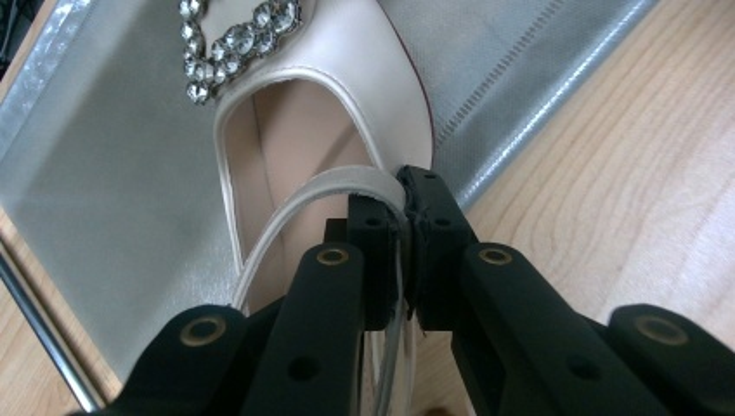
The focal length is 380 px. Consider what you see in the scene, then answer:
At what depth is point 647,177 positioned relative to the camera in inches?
5.36

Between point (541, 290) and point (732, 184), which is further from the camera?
point (732, 184)

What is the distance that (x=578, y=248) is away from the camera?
0.468 feet

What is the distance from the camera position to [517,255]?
7.9cm

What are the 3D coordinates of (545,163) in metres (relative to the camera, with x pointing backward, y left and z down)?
(-0.147, -0.070, -0.018)

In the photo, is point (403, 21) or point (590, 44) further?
point (403, 21)

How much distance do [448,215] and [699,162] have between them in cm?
10.9

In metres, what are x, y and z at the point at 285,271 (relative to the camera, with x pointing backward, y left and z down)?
(-0.161, 0.035, 0.027)

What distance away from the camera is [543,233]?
5.77 inches

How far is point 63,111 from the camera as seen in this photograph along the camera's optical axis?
0.230 metres

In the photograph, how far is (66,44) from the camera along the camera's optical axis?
0.231 m

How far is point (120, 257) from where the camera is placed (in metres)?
0.213

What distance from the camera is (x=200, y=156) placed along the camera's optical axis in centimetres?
19.7

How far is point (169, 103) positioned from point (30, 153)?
116 mm

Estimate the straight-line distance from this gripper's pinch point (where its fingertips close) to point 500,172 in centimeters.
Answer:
6.2

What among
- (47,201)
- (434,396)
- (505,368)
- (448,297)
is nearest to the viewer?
(505,368)

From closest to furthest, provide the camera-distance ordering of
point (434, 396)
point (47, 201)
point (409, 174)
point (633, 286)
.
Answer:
1. point (409, 174)
2. point (633, 286)
3. point (434, 396)
4. point (47, 201)

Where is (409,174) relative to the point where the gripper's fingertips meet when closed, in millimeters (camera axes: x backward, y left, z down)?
(-4, -3, -12)

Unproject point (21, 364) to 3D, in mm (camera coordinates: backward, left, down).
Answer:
(-239, 221, 100)

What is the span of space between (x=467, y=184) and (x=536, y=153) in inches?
1.15

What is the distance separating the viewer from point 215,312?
0.064 meters

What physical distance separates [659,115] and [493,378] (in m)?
0.125

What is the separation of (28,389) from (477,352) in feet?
0.981

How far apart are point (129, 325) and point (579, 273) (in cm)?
22.9

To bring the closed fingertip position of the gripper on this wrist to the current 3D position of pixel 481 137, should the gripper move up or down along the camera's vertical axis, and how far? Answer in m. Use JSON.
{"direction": "up", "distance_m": 0.031}

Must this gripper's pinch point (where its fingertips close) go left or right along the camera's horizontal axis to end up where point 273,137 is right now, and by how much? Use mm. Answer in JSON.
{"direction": "left", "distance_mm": 51}

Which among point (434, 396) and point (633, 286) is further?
point (434, 396)
